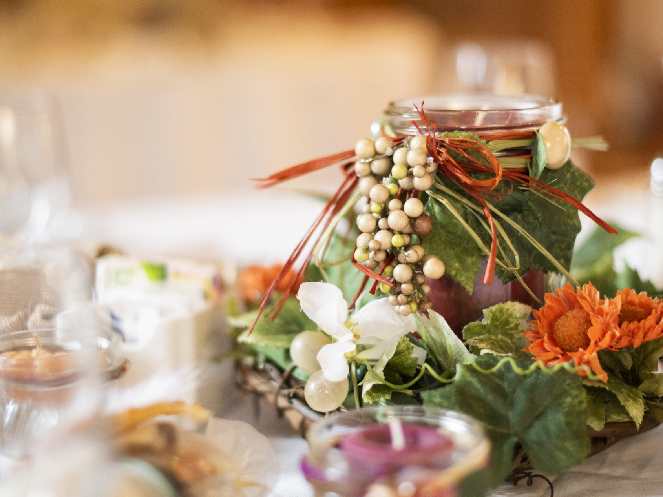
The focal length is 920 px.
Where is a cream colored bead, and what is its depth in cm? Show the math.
Location: (556, 144)
Edge pixels: (552, 121), (559, 168)
Span in the image = sqrt((559 - 552)^2 + (168 - 121)^2) = 48 px
Physical span: about 2.5 cm
Depth = focal length * physical span / span in the image = 920 * 2.5 / 48 = 47.9 cm
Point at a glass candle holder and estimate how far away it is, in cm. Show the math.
Location: (483, 126)
Edge pixels: (472, 95), (481, 317)
Span in the image = sqrt((481 - 472)^2 + (317 - 95)^2) = 222 px
Physical span: about 12.1 cm
Depth = focal length * physical span / span in the image = 920 * 12.1 / 222 = 50.1 cm
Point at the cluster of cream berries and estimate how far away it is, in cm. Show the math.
Location: (396, 219)
Edge pixels: (387, 139), (408, 314)
Span in the image = sqrt((408 - 387)^2 + (314 - 139)^2) = 176 px
Physical span: about 9.0 cm
Depth = focal length * physical span / span in the image = 920 * 9.0 / 176 = 47.0 cm
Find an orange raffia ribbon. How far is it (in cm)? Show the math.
Location: (491, 183)
Edge pixels: (411, 122), (616, 234)
Span in the image = sqrt((616 - 411)^2 + (234 - 122)^2) = 234 px
Physical span: about 12.0 cm
Depth = focal length * physical span / span in the image = 920 * 12.0 / 234 = 47.2 cm
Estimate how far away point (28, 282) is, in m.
0.537
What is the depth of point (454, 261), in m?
0.481
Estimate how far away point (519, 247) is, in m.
0.495
